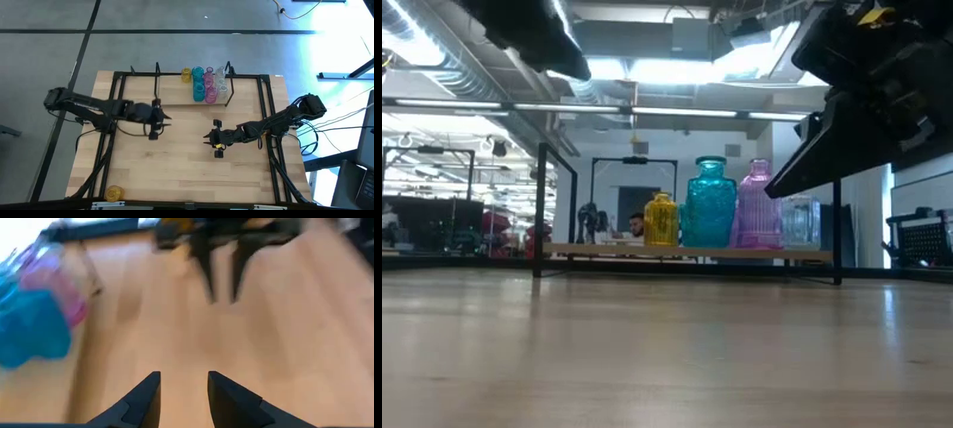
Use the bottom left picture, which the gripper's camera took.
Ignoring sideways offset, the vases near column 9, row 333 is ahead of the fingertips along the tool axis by 15.2 centimetres.
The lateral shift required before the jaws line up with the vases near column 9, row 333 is 19.6 centimetres to the left.
